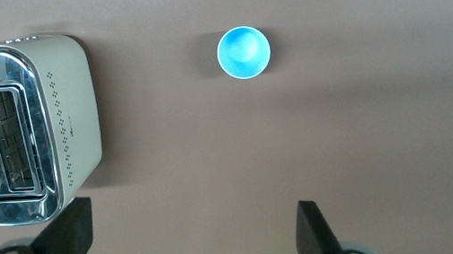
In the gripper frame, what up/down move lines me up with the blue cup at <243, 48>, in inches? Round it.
up: 4 inches
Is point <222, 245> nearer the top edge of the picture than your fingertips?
no
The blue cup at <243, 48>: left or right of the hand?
right
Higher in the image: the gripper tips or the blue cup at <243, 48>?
the blue cup at <243, 48>
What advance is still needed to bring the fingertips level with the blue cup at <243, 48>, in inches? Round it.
17 inches
